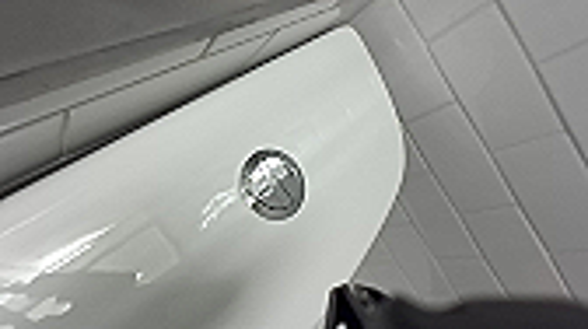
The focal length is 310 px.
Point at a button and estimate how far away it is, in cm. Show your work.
Position in the image: (271, 183)
Edge pixels: (271, 148), (271, 218)
Size in pixels = 218 - 148 = 70 px
Physical size: about 5.7 cm
Depth = focal length * physical size / size in pixels = 310 * 5.7 / 70 = 25.2 cm
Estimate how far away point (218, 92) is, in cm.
24.4
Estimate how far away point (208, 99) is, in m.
0.237
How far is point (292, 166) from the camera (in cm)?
26.6
